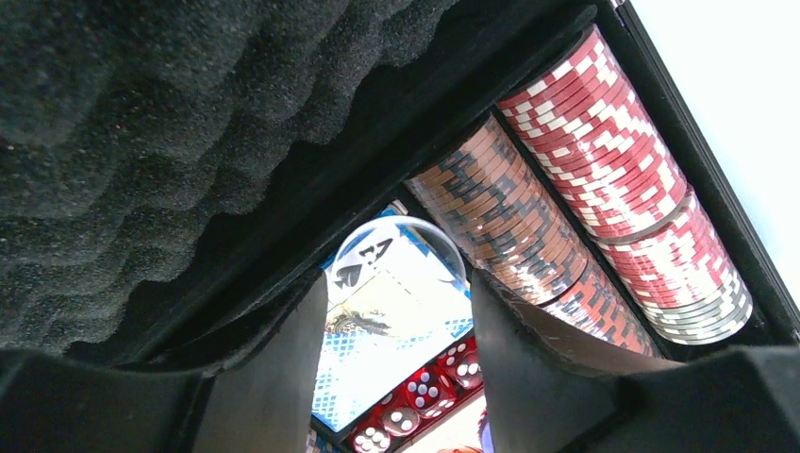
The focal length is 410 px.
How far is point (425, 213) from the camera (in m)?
0.154
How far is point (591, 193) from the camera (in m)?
0.144
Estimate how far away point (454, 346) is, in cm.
17.8
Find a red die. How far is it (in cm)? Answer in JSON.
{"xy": [428, 386], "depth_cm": 18.4}
